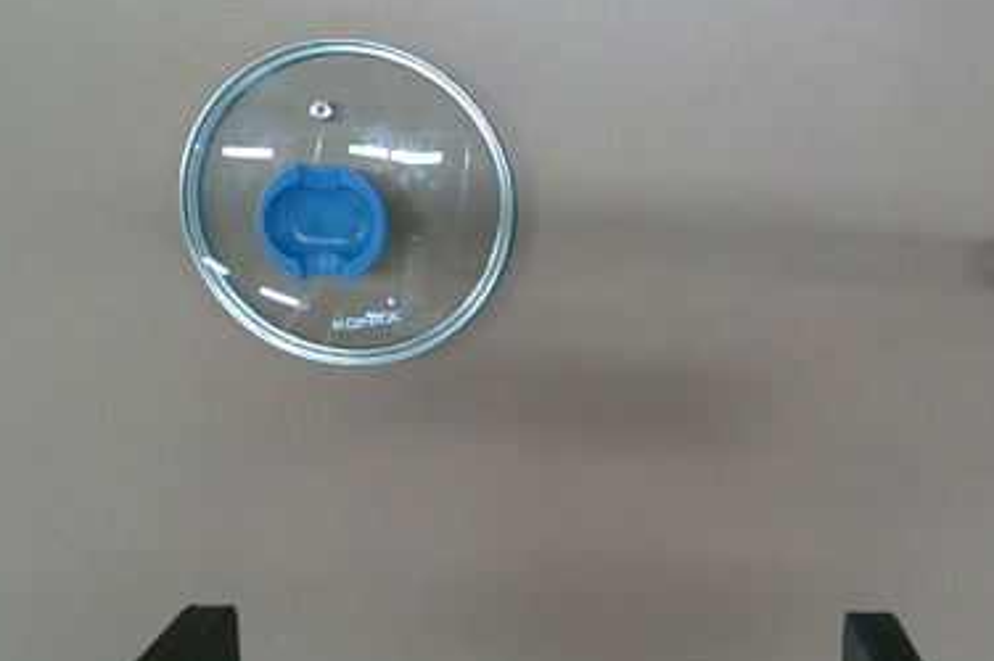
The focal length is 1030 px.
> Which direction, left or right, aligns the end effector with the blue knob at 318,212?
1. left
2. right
1
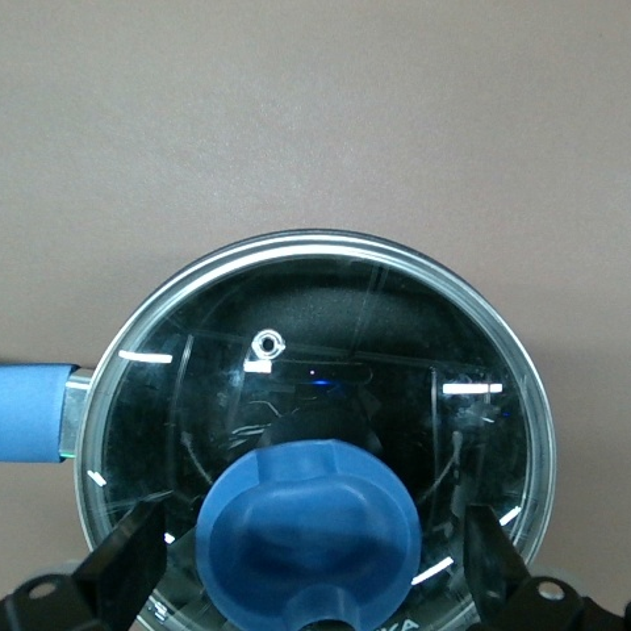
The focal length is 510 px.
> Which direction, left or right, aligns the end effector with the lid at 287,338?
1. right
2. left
2
